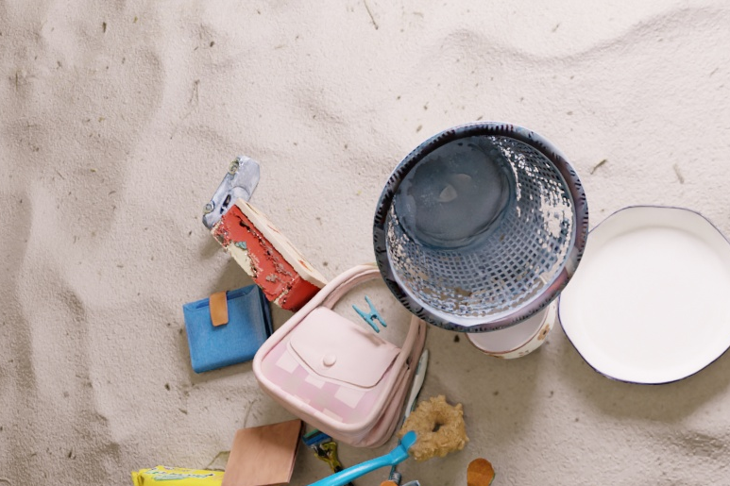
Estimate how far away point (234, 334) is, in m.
1.214
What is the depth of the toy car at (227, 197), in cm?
124.8
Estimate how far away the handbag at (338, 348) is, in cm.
112.9
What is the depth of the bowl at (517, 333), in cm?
103.4
